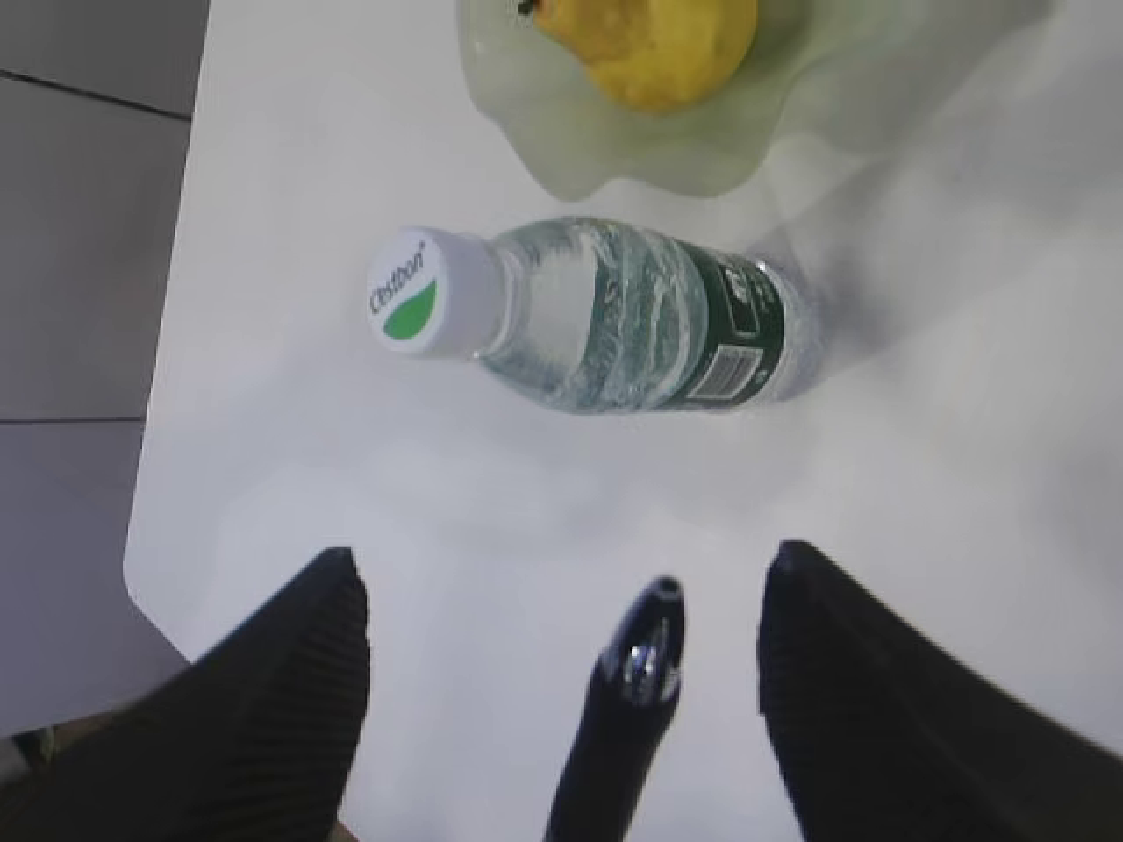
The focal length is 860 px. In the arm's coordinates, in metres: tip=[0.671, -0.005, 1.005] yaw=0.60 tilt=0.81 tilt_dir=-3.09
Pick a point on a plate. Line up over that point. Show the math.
Plate: pixel (579, 148)
Going straight down, the gripper lands at: (987, 443)
Gap right in the image ≈ -0.140 m
Gap up in the image ≈ 0.111 m
Image right, in the arm's axes = (cos(yaw), sin(yaw)) = (cos(0.60), sin(0.60)) = (0.825, 0.565)
Image up, in the arm's axes = (-sin(yaw), cos(yaw)) = (-0.565, 0.825)
Move = gap right × image right + gap up × image up = -0.140 × (0.825, 0.565) + 0.111 × (-0.565, 0.825) = (-0.178, 0.012) m
Goal = tip + move = (0.671, -0.005) + (-0.178, 0.012) = (0.493, 0.007) m
Distance to move = √((-0.178)² + 0.012²) = 0.178 m
Lined up before the move (within 0.02 m)? 0.178 ≥ 0.02, so no
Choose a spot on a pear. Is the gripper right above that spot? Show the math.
Pear: pixel (653, 42)
Going straight down, the gripper lands at: (987, 443)
Gap right in the image ≈ -0.100 m
Gap up in the image ≈ 0.141 m
Image right, in the arm's axes = (cos(yaw), sin(yaw)) = (cos(0.60), sin(0.60)) = (0.825, 0.565)
Image up, in the arm's axes = (-sin(yaw), cos(yaw)) = (-0.565, 0.825)
Move = gap right × image right + gap up × image up = -0.100 × (0.825, 0.565) + 0.141 × (-0.565, 0.825) = (-0.162, 0.060) m
Goal = tip + move = (0.671, -0.005) + (-0.162, 0.060) = (0.509, 0.055) m
Distance to move = √((-0.162)² + 0.060²) = 0.173 m
Lined up (within 0.02 m)? 0.173 ≥ 0.02, so no
